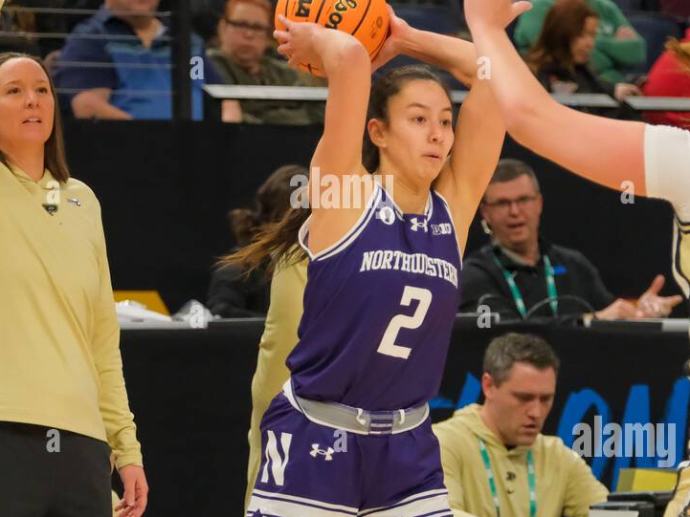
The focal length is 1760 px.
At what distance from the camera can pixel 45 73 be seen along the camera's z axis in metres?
5.07

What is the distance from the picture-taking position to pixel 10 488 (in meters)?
4.60

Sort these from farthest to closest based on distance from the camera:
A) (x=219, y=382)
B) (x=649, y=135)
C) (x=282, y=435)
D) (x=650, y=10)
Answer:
(x=650, y=10) → (x=219, y=382) → (x=282, y=435) → (x=649, y=135)

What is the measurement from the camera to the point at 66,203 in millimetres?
5017

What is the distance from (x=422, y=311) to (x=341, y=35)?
734mm

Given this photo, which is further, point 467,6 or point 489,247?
point 489,247

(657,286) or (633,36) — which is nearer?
(657,286)

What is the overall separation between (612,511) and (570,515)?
1030 mm

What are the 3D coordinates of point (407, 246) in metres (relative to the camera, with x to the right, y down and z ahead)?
(0.16, -0.03, 4.47)

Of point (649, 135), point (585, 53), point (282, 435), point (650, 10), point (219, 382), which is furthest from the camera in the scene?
point (650, 10)

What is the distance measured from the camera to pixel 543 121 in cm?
375

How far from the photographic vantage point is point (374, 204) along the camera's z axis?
4.46 m

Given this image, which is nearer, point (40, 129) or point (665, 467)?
point (40, 129)

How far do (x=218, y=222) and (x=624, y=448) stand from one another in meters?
2.17

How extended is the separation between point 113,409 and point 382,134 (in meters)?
1.16

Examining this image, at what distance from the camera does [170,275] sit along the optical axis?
327 inches

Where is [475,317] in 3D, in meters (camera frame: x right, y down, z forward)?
(0.57, 0.26, 7.77)

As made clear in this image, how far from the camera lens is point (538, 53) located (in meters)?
9.29

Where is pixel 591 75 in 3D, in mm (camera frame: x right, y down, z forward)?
(1312, -971, 9351)

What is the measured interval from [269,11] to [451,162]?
4.25 metres

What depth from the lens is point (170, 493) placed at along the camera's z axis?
738 centimetres

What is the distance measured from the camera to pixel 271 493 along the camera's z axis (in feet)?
14.2

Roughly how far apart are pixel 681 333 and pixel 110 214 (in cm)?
268
